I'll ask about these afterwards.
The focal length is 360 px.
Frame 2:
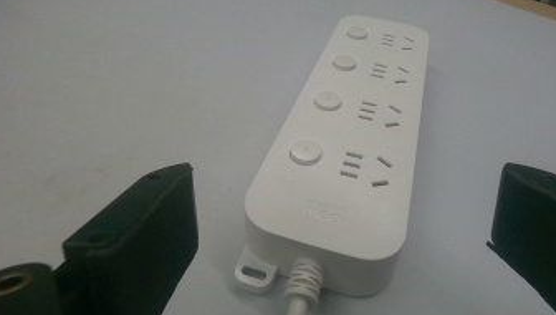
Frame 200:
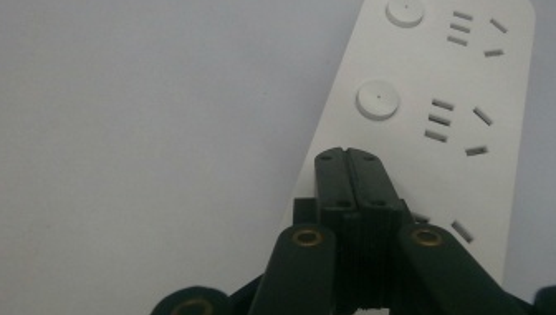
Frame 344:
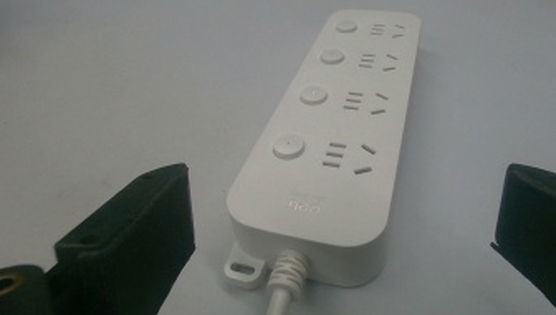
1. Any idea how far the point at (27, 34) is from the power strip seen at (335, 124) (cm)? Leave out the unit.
35.5
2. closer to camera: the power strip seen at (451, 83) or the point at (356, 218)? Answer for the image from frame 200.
point at (356, 218)
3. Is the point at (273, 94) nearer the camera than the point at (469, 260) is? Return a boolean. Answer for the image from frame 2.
false
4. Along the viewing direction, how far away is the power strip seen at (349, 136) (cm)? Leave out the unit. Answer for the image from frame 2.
17.6
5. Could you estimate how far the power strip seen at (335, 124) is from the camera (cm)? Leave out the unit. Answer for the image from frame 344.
17.7
